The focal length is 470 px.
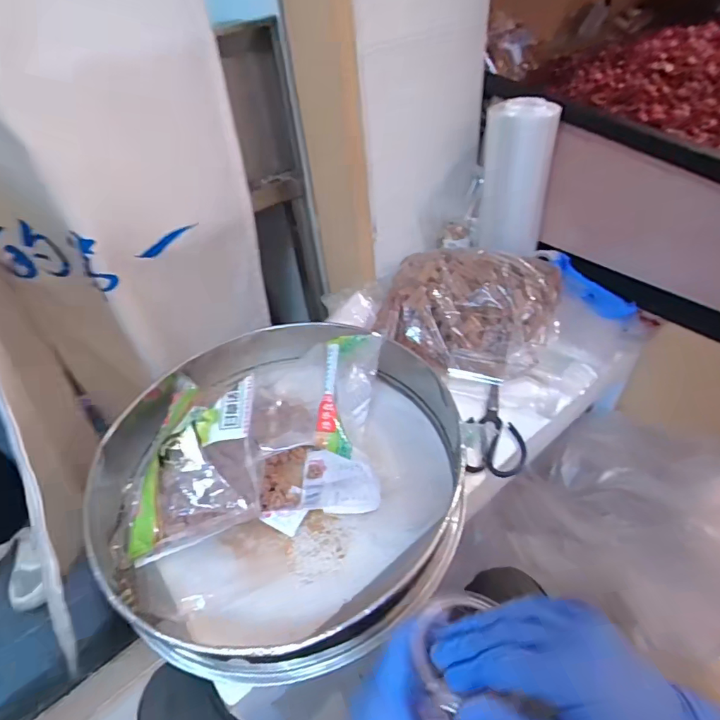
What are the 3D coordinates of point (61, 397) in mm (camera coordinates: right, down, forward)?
(-609, 76, 951)

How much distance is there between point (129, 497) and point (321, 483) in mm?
250

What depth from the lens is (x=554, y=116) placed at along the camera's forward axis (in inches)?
27.17

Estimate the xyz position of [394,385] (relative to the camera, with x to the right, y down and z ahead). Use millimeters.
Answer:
(53, 39, 701)

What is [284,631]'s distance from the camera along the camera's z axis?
49.3 cm

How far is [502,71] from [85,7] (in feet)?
2.132

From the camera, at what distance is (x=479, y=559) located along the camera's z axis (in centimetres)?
74.9

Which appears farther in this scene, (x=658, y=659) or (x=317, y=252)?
(x=317, y=252)

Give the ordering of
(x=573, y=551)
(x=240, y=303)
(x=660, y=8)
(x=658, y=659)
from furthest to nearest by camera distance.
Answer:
(x=660, y=8) > (x=240, y=303) > (x=573, y=551) > (x=658, y=659)

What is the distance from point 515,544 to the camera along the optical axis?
28.72 inches

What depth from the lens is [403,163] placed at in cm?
80.8

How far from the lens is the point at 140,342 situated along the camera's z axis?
825mm

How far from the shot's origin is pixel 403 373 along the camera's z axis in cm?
68.4

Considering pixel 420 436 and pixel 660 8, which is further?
pixel 660 8

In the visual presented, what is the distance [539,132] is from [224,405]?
0.614m

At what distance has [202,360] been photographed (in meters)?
0.712

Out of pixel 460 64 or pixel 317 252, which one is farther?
pixel 317 252

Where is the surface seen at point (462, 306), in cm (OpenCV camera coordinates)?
(15.9, -8.2, 72.1)

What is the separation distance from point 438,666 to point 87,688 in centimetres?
102.1

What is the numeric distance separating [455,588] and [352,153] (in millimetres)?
712

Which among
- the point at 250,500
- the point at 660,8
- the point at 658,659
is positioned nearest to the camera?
the point at 250,500

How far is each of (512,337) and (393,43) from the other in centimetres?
49.0

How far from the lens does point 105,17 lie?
600 millimetres
